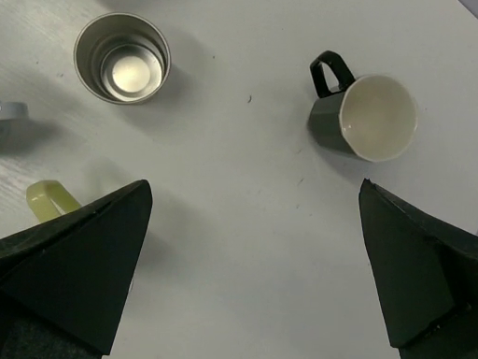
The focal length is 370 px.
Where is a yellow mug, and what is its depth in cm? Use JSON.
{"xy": [49, 197], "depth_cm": 28.3}
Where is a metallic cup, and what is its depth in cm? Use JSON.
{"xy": [121, 52], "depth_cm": 38.3}
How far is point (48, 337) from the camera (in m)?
0.081
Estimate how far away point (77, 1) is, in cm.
37.1
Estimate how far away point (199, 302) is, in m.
0.414
